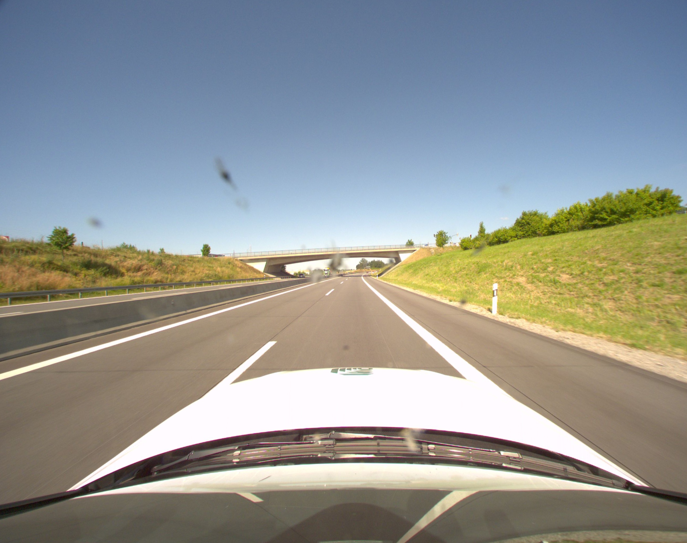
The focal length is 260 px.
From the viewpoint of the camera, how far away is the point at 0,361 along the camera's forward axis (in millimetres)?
4601

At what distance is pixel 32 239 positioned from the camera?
26198mm

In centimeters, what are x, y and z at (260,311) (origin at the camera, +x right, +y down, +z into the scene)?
(-344, 162, 1009)

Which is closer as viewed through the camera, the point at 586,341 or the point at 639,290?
the point at 586,341

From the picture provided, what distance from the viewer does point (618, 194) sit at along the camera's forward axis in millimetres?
17810

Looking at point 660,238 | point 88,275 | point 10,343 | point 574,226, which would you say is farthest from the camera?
point 88,275

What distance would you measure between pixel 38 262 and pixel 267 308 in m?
27.2

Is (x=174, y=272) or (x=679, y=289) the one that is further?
(x=174, y=272)

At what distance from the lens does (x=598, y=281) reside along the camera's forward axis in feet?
36.0

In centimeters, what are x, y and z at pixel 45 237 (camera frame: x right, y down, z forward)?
(-3170, -339, 2688)

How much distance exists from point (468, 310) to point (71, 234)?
119 ft

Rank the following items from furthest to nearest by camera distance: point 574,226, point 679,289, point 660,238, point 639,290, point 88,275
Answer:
point 88,275
point 574,226
point 660,238
point 639,290
point 679,289

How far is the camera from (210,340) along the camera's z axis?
5.90m

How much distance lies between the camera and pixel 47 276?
71.2 ft

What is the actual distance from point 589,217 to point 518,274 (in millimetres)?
8003

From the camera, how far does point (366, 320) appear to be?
8091 millimetres

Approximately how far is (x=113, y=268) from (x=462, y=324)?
37.7 meters

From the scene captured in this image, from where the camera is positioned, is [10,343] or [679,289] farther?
[679,289]

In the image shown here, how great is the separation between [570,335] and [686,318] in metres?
4.22

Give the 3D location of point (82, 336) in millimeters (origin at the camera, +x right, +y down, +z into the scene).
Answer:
(-6266, 1549, 6047)

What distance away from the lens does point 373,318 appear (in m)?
8.46

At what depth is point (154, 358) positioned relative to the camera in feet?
15.3

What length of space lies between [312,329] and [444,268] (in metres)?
29.4
